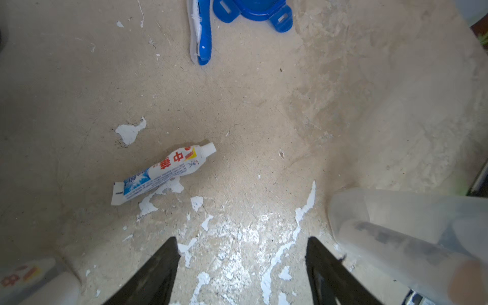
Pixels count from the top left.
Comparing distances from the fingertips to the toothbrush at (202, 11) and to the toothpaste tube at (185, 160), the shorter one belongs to the toothpaste tube.
